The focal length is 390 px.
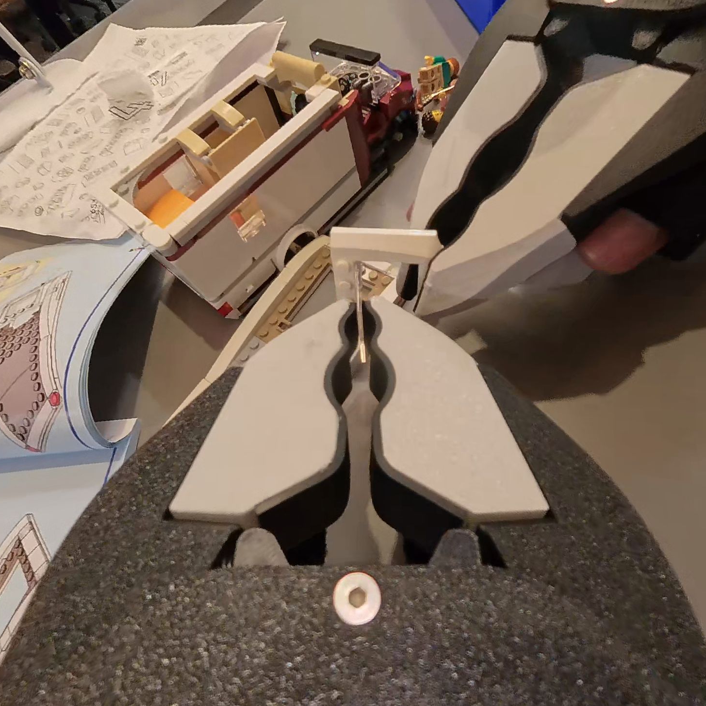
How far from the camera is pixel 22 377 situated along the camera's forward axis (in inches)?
6.92

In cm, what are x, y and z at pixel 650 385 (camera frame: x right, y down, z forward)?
(12.6, 1.3, 16.4)

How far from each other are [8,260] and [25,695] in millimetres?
316

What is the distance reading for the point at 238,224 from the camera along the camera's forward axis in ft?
0.597

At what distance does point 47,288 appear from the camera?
217mm

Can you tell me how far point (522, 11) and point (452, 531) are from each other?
16.0cm

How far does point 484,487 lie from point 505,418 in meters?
0.018

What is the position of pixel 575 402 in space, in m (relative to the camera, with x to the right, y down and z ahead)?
(0.096, 0.020, 0.167)

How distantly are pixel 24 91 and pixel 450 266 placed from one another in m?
0.489

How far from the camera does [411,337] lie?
4.11 inches

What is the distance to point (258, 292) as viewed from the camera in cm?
21.9

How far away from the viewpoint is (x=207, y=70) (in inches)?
11.97

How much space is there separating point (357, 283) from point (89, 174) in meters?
0.268

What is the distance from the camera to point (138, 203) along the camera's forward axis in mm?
195

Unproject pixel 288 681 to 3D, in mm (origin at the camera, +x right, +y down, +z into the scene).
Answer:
(-7, 36, 45)

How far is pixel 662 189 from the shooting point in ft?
0.342

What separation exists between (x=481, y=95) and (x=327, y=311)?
0.305 feet

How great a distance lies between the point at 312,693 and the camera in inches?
1.74
